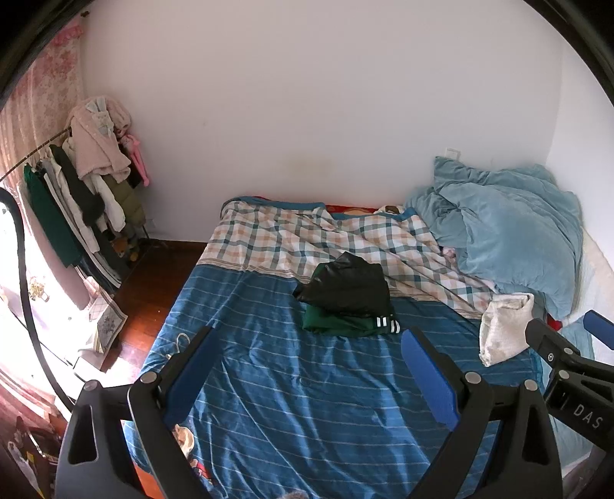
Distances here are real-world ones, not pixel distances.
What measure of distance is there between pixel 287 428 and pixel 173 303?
1.24 meters

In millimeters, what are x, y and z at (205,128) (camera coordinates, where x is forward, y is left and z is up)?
(1130, 615, 770)

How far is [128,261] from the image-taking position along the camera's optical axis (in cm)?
168.2

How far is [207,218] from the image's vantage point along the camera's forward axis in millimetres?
1590

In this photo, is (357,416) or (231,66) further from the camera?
(231,66)

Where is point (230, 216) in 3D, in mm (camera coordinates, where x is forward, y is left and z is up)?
(1290, 456, 242)

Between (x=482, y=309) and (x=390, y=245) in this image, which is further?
(x=390, y=245)

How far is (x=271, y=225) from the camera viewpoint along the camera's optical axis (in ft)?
4.06

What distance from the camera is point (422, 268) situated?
957 mm

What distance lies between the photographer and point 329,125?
3.500 feet

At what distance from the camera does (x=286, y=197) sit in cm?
139.6

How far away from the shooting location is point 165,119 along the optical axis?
1.09 m

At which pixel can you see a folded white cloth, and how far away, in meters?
[503,332], 0.643 meters

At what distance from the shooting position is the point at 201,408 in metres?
0.57

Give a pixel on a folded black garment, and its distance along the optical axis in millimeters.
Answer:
(351, 283), 816 millimeters

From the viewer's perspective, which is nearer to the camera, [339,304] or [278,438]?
[278,438]

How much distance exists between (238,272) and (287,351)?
430 mm

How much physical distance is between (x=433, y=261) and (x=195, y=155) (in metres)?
1.48

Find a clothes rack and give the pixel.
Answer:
(77,200)

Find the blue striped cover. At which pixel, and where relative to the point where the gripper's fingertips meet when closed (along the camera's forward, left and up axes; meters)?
[307, 384], offset (0.532, 0.004, -0.364)

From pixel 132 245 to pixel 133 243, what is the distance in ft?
0.07
